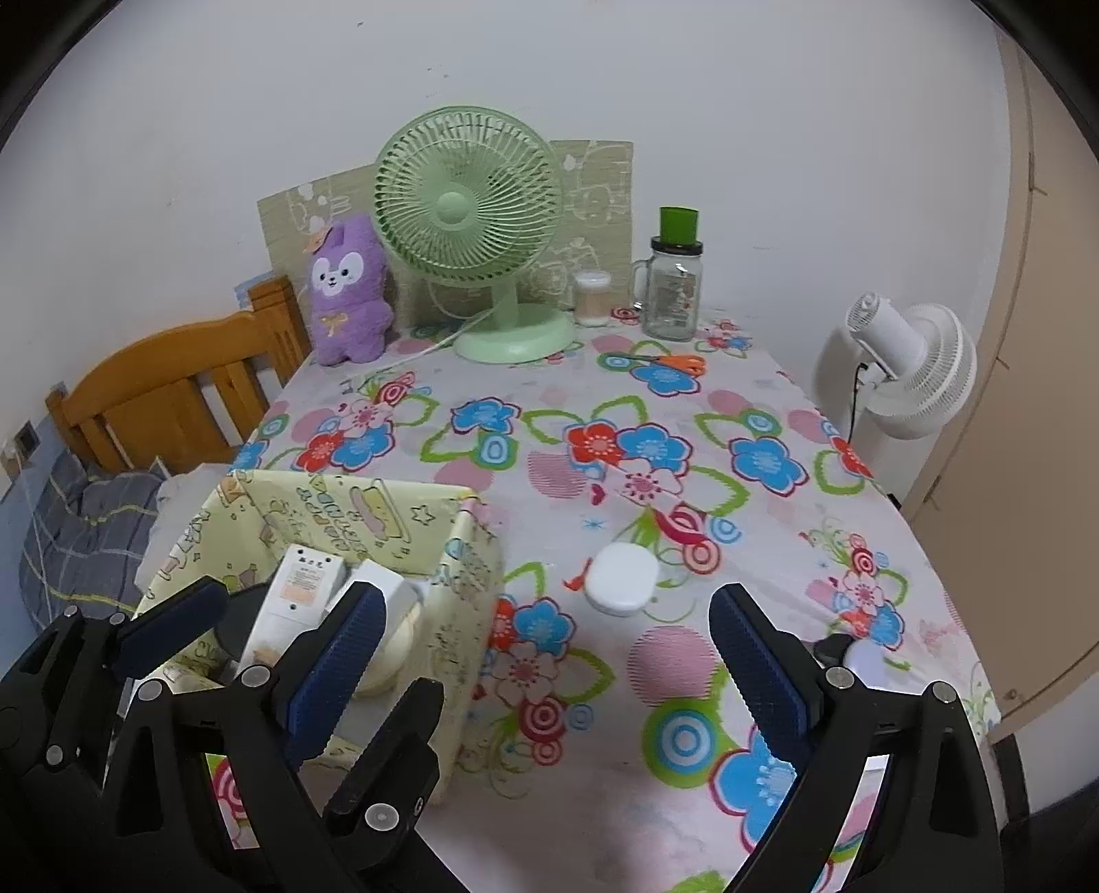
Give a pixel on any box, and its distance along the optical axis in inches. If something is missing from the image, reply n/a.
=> 385,516, 9 inches
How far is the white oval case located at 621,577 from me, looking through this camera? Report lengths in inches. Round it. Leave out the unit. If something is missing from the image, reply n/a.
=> 11
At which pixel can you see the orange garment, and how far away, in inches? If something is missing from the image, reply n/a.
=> n/a
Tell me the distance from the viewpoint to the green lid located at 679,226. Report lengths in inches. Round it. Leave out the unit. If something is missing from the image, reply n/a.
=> 18
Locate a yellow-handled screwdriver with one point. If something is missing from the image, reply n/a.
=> n/a
